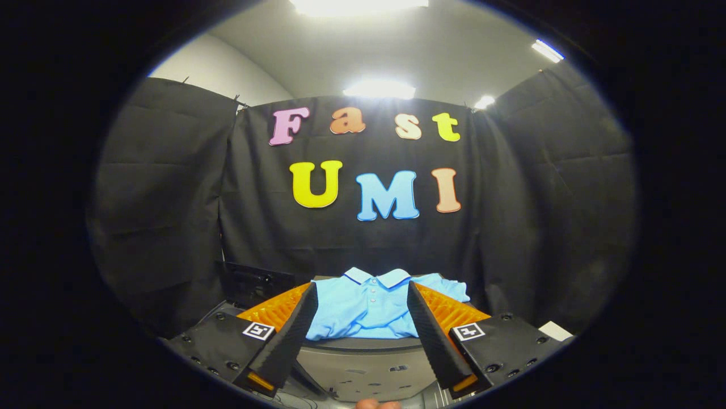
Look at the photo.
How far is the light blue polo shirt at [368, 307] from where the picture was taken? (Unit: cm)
32.2 cm
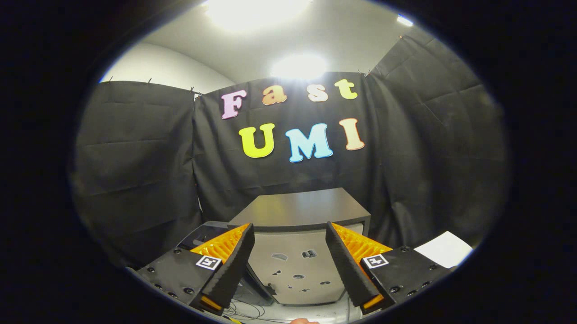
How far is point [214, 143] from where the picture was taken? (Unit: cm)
61.2 cm
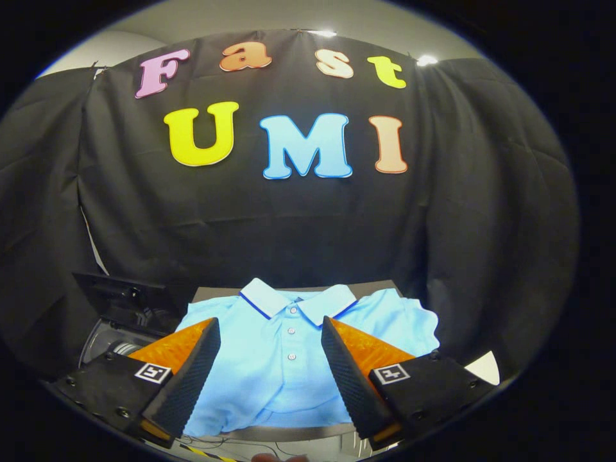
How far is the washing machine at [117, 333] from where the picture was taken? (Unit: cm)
35.7 cm
